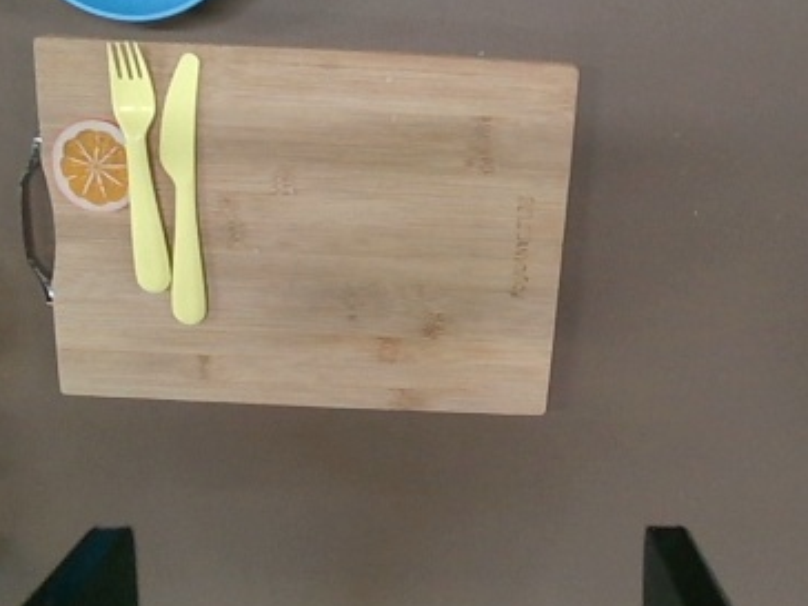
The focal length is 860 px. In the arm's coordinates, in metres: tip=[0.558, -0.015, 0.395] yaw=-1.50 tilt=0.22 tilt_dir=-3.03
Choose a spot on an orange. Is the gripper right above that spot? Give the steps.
Orange: pixel (92, 172)
Going straight down, the gripper lands at: (421, 130)
Error right in the image ≈ -0.204 m
Error up in the image ≈ -0.020 m
Image right, in the arm's axes = (cos(yaw), sin(yaw)) = (cos(-1.50), sin(-1.50)) = (0.071, -0.997)
Image up, in the arm's axes = (-sin(yaw), cos(yaw)) = (0.997, 0.071)
Move = error right × image right + error up × image up = -0.204 × (0.071, -0.997) + (-0.020) × (0.997, 0.071) = (-0.034, 0.202) m
New position = tip + move = (0.558, -0.015) + (-0.034, 0.202) = (0.524, 0.187) m
Length of the move = √((-0.034)² + 0.202²) = 0.205 m
Lined up (within 0.02 m)? 0.205 ≥ 0.02, so no
